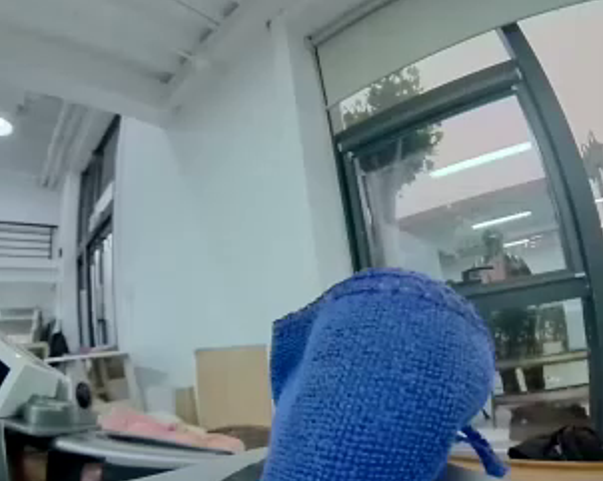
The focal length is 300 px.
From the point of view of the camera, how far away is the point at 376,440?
47 millimetres

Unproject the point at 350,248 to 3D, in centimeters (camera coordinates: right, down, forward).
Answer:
(21.4, 3.2, 131.1)

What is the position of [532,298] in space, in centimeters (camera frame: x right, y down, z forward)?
(78.1, 16.8, 85.0)

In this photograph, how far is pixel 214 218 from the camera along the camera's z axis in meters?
1.61

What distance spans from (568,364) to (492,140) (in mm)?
896

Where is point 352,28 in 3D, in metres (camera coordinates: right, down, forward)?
(0.250, -1.127, 1.472)

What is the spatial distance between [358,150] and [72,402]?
144.5 cm

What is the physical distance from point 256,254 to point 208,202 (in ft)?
1.76

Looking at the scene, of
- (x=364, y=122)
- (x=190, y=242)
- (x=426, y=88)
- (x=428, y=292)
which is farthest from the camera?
(x=190, y=242)

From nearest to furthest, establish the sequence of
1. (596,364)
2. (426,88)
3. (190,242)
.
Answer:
(596,364), (426,88), (190,242)

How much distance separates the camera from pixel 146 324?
6.807ft

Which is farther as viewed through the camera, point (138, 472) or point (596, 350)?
point (596, 350)

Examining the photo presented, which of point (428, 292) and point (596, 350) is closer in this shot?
point (428, 292)

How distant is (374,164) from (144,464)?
1.41 meters

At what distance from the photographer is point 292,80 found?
54.18 inches

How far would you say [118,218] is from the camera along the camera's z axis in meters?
2.78

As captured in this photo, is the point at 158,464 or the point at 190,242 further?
the point at 190,242

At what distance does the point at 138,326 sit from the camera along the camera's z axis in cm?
217.6

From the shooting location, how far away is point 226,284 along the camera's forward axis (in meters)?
1.46

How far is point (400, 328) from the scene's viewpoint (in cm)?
5.7

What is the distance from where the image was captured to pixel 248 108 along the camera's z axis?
1.56 m

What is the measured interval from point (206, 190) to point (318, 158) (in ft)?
2.35

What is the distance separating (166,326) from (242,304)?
2.739ft
